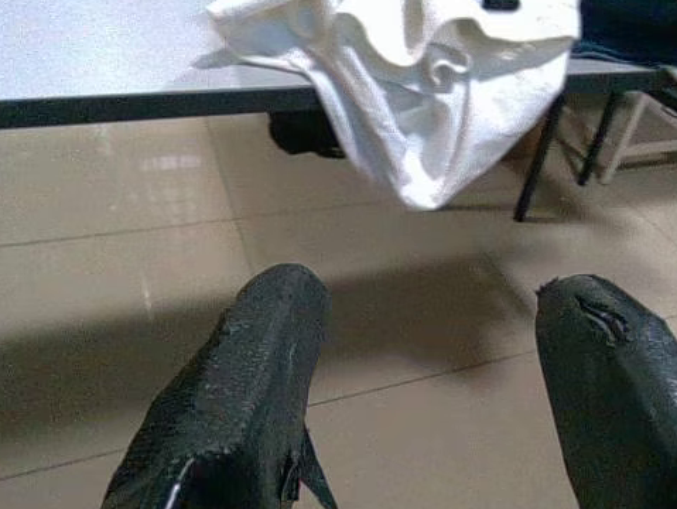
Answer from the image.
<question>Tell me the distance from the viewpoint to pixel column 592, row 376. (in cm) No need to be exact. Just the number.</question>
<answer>7</answer>
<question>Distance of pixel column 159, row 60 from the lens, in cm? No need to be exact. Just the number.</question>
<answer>34</answer>
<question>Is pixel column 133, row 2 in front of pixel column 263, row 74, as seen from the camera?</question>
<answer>no</answer>
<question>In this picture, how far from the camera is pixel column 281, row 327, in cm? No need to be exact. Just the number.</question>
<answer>7</answer>
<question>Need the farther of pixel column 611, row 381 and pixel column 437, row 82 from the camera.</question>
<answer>pixel column 437, row 82</answer>
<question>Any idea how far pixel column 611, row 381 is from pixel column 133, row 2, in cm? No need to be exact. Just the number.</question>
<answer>43</answer>
